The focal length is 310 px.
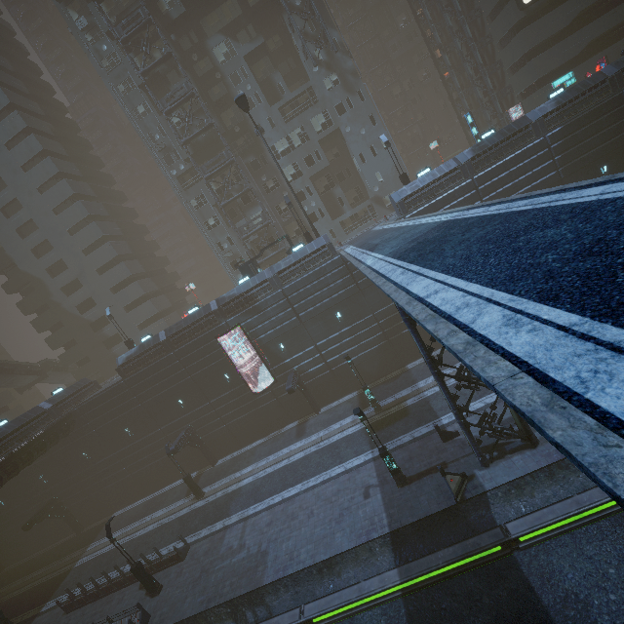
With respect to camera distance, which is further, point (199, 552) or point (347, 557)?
point (199, 552)

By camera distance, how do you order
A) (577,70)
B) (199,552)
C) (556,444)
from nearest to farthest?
(556,444)
(199,552)
(577,70)

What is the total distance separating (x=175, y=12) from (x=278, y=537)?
5012 centimetres

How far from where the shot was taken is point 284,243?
125 ft

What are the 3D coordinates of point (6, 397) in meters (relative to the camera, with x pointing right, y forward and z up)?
(-47.30, 48.28, -13.20)

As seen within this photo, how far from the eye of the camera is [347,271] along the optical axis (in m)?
27.0

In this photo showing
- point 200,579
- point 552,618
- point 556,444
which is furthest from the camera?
point 200,579

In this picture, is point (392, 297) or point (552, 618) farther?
point (552, 618)

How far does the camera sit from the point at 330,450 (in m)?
23.7

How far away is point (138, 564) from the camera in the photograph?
64.7 feet

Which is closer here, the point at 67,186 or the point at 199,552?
the point at 199,552

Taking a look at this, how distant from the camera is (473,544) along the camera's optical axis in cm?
1337

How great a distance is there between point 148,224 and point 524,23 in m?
70.1

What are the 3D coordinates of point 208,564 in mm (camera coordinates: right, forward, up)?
(-6651, 19984, -16144)

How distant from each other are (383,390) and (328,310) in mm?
8522

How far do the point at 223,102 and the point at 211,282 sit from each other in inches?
1750

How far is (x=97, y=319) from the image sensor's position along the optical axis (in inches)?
1732

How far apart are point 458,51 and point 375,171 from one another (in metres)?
18.1

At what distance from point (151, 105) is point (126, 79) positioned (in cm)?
393

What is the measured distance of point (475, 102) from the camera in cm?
4441

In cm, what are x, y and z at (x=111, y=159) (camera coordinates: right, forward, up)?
(-4234, 6594, 3225)

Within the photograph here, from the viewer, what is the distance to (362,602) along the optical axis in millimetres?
14141

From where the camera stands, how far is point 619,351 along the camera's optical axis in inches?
95.0
